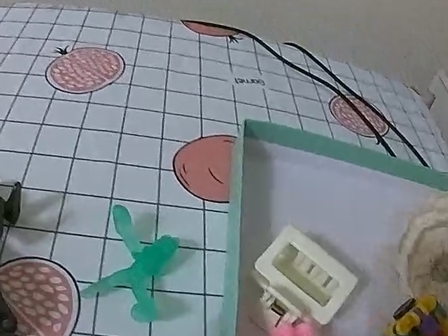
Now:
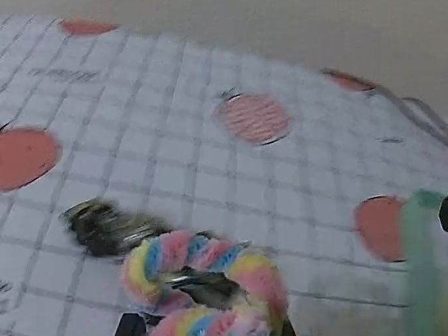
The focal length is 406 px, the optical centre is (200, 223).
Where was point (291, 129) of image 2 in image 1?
[120, 77]
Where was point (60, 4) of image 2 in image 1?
out of view
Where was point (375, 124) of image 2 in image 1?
[230, 67]
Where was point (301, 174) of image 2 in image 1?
[121, 118]
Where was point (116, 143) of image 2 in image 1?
out of view
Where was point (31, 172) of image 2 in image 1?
out of view
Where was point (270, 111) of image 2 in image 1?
[105, 61]
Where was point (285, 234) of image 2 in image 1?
[85, 177]
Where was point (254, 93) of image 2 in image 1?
[93, 47]
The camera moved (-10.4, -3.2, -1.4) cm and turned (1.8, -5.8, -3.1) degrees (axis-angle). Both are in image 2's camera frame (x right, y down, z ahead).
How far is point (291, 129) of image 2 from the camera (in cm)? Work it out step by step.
Match in image 1: (120, 77)
Lens distortion: too large to triangulate
Estimated depth ≈ 34.0 cm
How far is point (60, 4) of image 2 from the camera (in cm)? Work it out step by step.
Match in image 1: out of view, so can't triangulate
Estimated depth ≈ 43.7 cm
